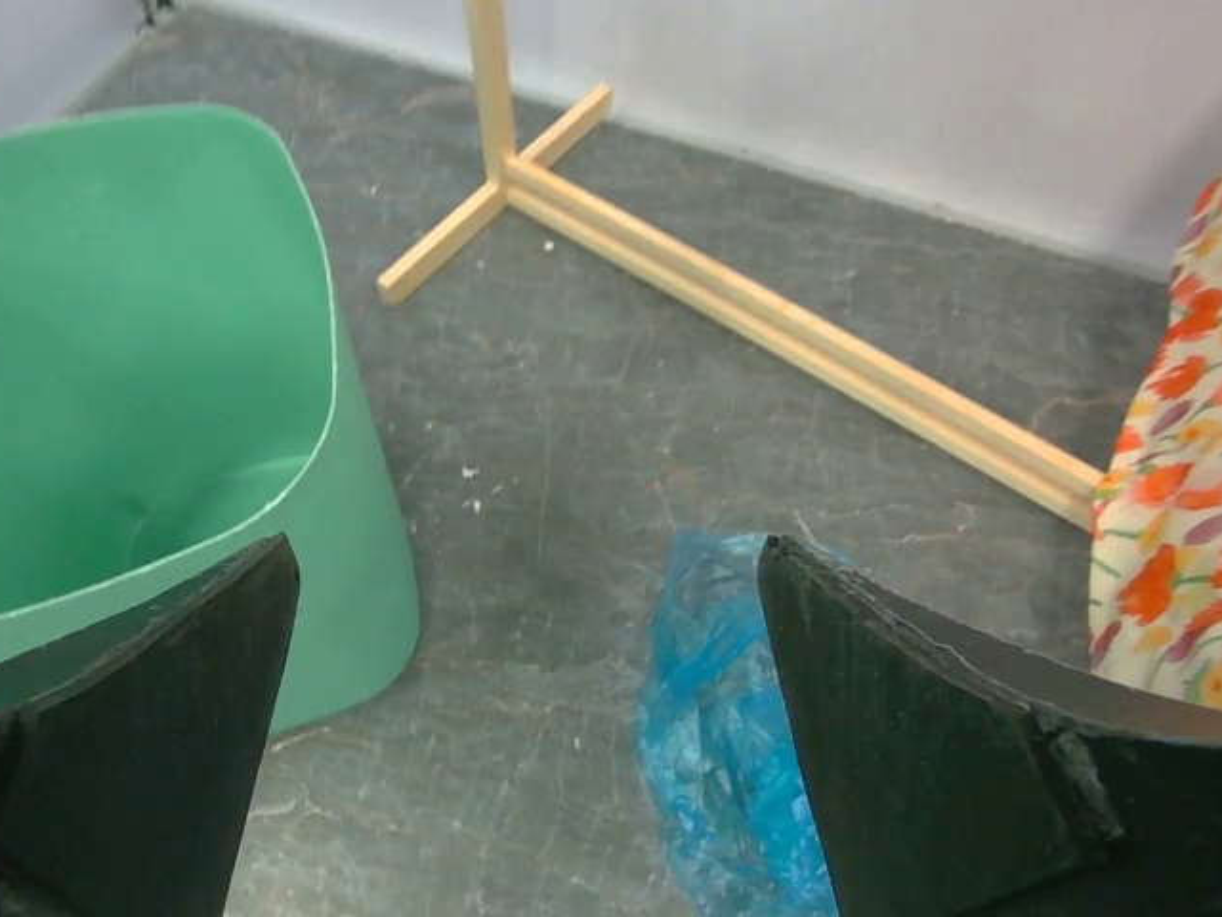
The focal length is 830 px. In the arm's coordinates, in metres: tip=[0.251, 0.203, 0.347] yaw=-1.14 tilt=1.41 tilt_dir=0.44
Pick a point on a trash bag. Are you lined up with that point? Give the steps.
Trash bag: pixel (715, 734)
Spot straight below the gripper: (560, 807)
Gap right in the picture ≈ 0.082 m
Gap up in the picture ≈ 0.032 m
Picture right, in the arm's axes = (cos(yaw), sin(yaw)) = (cos(-1.14), sin(-1.14)) = (0.418, -0.909)
Picture up, in the arm's axes = (-sin(yaw), cos(yaw)) = (0.909, 0.418)
Move = gap right * picture right + gap up * picture up = 0.082 * (0.418, -0.909) + 0.032 * (0.909, 0.418) = (0.063, -0.061) m
Goal = tip + move = (0.251, 0.203) + (0.063, -0.061) = (0.314, 0.142) m
Distance to move = sqrt(0.063^2 + (-0.061)^2) = 0.088 m
Lined up (within 0.02 m)? 0.088 >= 0.02, so no
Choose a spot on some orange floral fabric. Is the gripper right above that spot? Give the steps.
Orange floral fabric: pixel (1221, 497)
Spot straight below the gripper: (560, 807)
Gap right in the picture ≈ 0.314 m
Gap up in the picture ≈ 0.119 m
Picture right, in the arm's axes = (cos(yaw), sin(yaw)) = (cos(-1.14), sin(-1.14)) = (0.418, -0.909)
Picture up, in the arm's axes = (-sin(yaw), cos(yaw)) = (0.909, 0.418)
Move = gap right * picture right + gap up * picture up = 0.314 * (0.418, -0.909) + 0.119 * (0.909, 0.418) = (0.239, -0.236) m
Goal = tip + move = (0.251, 0.203) + (0.239, -0.236) = (0.490, -0.033) m
Distance to move = sqrt(0.239^2 + (-0.236)^2) = 0.336 m
Lined up (within 0.02 m)? 0.336 >= 0.02, so no
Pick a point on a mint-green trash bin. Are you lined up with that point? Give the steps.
Mint-green trash bin: pixel (0, 476)
Spot straight below the gripper: (560, 807)
Gap right in the picture ≈ -0.277 m
Gap up in the picture ≈ 0.139 m
Picture right, in the arm's axes = (cos(yaw), sin(yaw)) = (cos(-1.14), sin(-1.14)) = (0.418, -0.909)
Picture up, in the arm's axes = (-sin(yaw), cos(yaw)) = (0.909, 0.418)
Move = gap right * picture right + gap up * picture up = -0.277 * (0.418, -0.909) + 0.139 * (0.909, 0.418) = (0.011, 0.310) m
Goal = tip + move = (0.251, 0.203) + (0.011, 0.310) = (0.262, 0.513) m
Distance to move = sqrt(0.011^2 + 0.310^2) = 0.310 m
Lined up (within 0.02 m)? 0.310 >= 0.02, so no
